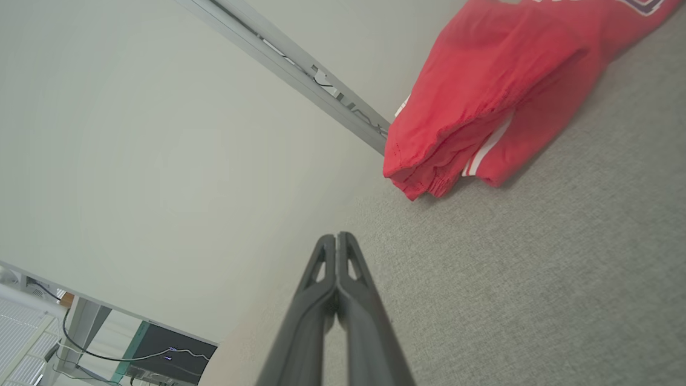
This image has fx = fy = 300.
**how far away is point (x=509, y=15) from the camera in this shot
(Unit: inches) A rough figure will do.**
About 8 inches

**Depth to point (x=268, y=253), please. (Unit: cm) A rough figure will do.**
About 87 centimeters

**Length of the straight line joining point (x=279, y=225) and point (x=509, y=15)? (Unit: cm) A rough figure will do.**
About 72 centimeters

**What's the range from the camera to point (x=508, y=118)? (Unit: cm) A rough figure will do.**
About 22 centimeters

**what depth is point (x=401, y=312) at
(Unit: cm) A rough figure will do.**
About 22 centimeters

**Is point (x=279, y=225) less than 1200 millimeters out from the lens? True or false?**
True

